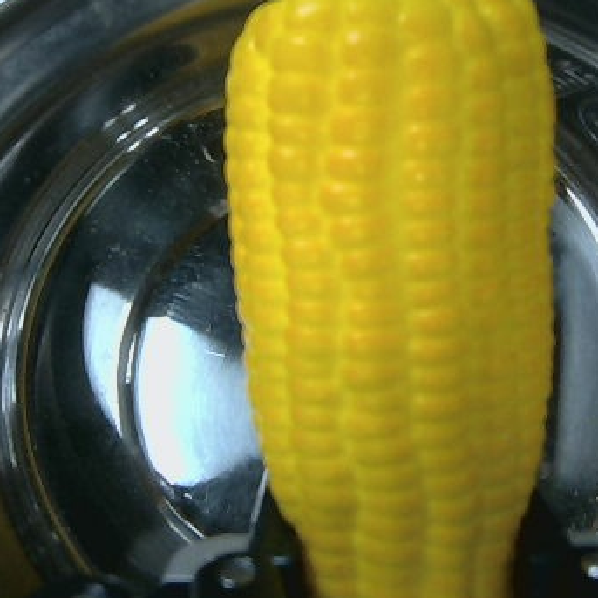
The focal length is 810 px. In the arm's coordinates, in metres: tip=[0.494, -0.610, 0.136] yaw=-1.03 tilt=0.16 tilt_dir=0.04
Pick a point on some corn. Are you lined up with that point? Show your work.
Corn: at (389, 105)
Going straight down, the gripper lands at: (393, 499)
Offset right in the picture ≈ -0.006 m
Offset up in the picture ≈ 0.070 m
Picture right, in the arm's axes = (cos(yaw), sin(yaw)) = (cos(-1.03), sin(-1.03)) = (0.515, -0.857)
Picture up, in the arm's axes = (-sin(yaw), cos(yaw)) = (0.857, 0.515)
Move = offset right · picture right + offset up · picture up = -0.006 · (0.515, -0.857) + 0.070 · (0.857, 0.515) = (0.057, 0.041) m
New position = tip + move = (0.494, -0.610) + (0.057, 0.041) = (0.551, -0.569) m
Distance to move = √(0.057² + 0.041²) = 0.070 m
Lined up (within 0.02 m)? 0.070 ≥ 0.02, so no
